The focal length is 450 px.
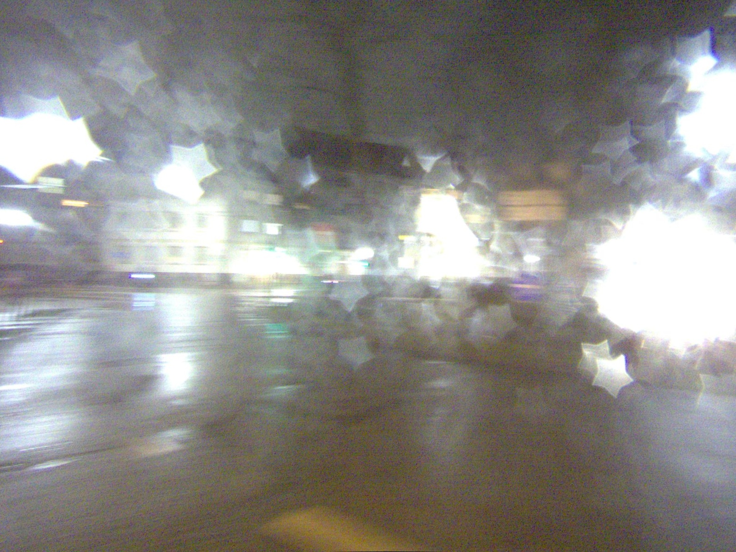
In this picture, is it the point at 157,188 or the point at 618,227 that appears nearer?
the point at 618,227

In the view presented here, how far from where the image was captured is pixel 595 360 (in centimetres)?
720

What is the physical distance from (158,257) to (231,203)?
8564mm

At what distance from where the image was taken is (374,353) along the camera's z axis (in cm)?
845

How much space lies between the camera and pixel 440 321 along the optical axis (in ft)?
32.2

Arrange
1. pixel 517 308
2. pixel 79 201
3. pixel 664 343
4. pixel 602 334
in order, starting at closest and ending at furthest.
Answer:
pixel 664 343 < pixel 602 334 < pixel 517 308 < pixel 79 201

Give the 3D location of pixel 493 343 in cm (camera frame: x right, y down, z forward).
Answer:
(236, 122, 838)

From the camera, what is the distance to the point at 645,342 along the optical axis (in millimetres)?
7653

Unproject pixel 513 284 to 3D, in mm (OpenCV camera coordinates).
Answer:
(2813, 165, 8610)

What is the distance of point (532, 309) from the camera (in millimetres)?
10773

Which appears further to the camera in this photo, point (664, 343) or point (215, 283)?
point (215, 283)

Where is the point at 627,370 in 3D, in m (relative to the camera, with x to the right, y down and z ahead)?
(4.09, 1.42, 6.93)

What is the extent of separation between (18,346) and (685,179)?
14548 mm

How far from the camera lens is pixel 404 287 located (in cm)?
2357

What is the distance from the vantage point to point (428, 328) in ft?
32.1

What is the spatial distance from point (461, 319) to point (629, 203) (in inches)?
172

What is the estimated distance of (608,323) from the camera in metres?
9.16

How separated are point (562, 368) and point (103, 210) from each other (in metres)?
56.9

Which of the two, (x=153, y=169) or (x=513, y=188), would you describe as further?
(x=153, y=169)

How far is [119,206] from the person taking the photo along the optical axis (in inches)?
1794

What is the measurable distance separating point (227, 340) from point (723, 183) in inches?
436

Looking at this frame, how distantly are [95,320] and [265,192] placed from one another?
1434 inches

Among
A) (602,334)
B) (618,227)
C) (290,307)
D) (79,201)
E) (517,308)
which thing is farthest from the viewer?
(79,201)
